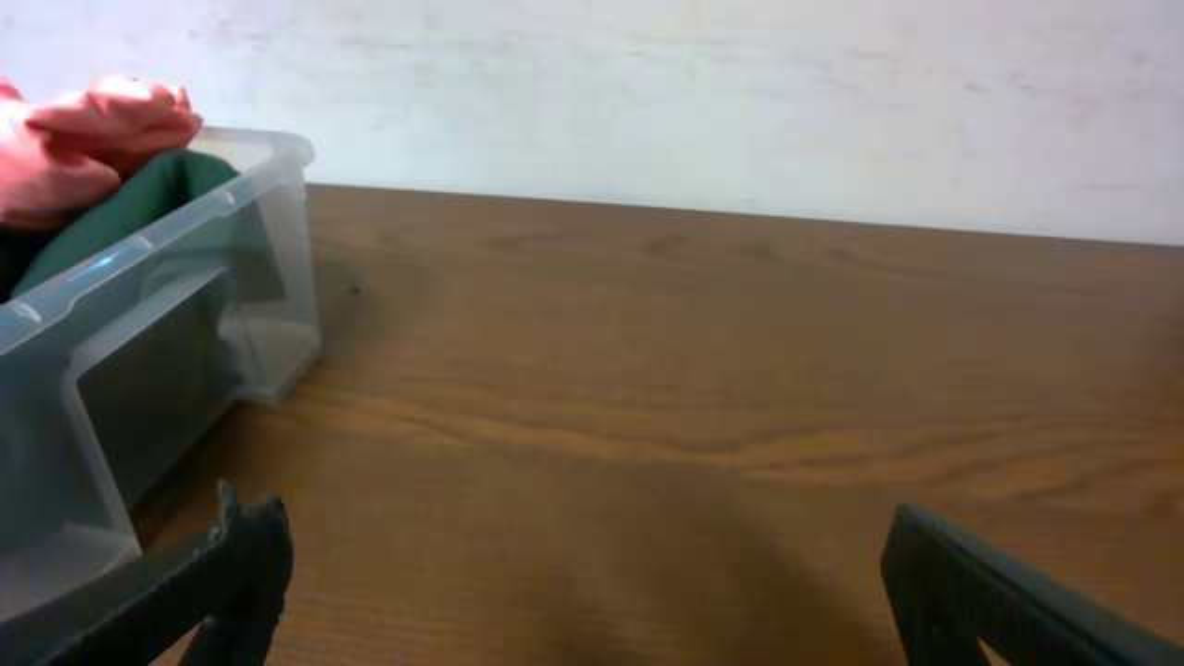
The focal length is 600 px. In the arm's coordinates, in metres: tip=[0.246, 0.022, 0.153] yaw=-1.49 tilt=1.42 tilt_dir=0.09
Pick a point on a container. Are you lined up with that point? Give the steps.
Container: at (171, 332)
Spot straight below the gripper: below the picture
Gap right in the picture: about -0.198 m
Gap up in the picture: about 0.172 m
Picture right, in the arm's axes = (cos(yaw), sin(yaw)) = (cos(-1.49), sin(-1.49)) = (0.081, -0.997)
Picture up, in the arm's axes = (-sin(yaw), cos(yaw)) = (0.997, 0.081)
Move = gap right * picture right + gap up * picture up = -0.198 * (0.081, -0.997) + 0.172 * (0.997, 0.081) = (0.155, 0.211) m
New position = tip + move = (0.246, 0.022) + (0.155, 0.211) = (0.401, 0.233) m
Length of the move = sqrt(0.155^2 + 0.211^2) = 0.262 m
Lined up (within 0.02 m)? 0.262 >= 0.02, so no
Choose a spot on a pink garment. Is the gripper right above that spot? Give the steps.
Pink garment: at (80, 141)
Spot straight below the gripper: below the picture
Gap right in the picture: about -0.242 m
Gap up in the picture: about 0.222 m
Picture right, in the arm's axes = (cos(yaw), sin(yaw)) = (cos(-1.49), sin(-1.49)) = (0.081, -0.997)
Picture up, in the arm's axes = (-sin(yaw), cos(yaw)) = (0.997, 0.081)
Move = gap right * picture right + gap up * picture up = -0.242 * (0.081, -0.997) + 0.222 * (0.997, 0.081) = (0.202, 0.259) m
New position = tip + move = (0.246, 0.022) + (0.202, 0.259) = (0.448, 0.281) m
Length of the move = sqrt(0.202^2 + 0.259^2) = 0.328 m
Lined up (within 0.02 m)? 0.328 >= 0.02, so no
